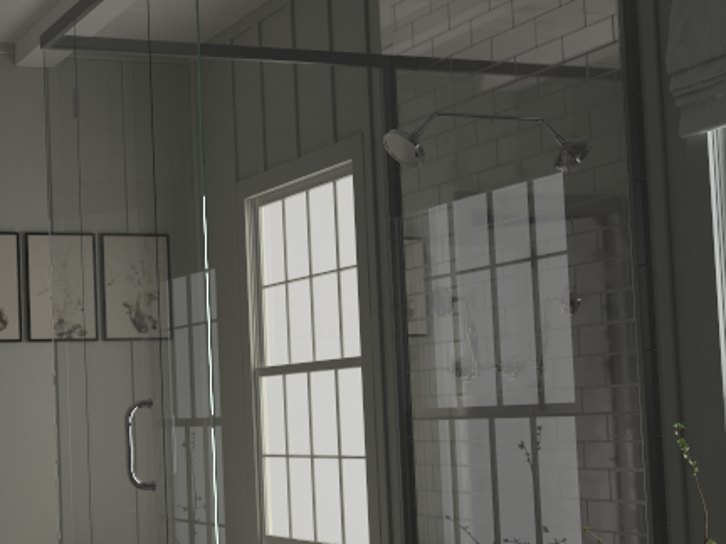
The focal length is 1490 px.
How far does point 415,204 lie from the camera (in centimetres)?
364

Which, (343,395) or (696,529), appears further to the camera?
(696,529)

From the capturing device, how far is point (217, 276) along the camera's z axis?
3.37m

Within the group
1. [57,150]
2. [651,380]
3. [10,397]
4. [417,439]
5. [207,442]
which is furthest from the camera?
[10,397]

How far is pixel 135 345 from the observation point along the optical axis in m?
3.77

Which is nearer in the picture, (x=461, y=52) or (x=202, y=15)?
(x=202, y=15)

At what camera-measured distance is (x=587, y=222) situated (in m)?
3.88

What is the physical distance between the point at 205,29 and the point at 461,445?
116 cm

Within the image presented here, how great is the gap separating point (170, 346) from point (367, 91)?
771 millimetres

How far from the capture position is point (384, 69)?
364cm

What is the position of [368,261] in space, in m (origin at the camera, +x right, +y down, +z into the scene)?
(0.01, -0.03, 3.56)

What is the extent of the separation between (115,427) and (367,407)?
2.53ft

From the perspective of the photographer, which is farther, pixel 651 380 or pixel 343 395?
pixel 651 380

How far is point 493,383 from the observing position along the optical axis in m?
3.69

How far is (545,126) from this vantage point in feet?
12.6

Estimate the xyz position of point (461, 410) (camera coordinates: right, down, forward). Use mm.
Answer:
(231, 334, 3639)

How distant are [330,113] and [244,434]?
79 centimetres

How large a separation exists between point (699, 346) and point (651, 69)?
71 cm

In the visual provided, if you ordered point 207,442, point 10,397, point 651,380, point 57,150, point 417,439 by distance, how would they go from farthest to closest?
1. point 10,397
2. point 57,150
3. point 651,380
4. point 417,439
5. point 207,442

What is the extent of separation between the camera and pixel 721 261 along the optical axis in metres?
3.70

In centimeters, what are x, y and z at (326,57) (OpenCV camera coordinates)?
(-9, -51, 357)

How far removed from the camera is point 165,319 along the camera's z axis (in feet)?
11.7

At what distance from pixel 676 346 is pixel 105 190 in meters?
1.52
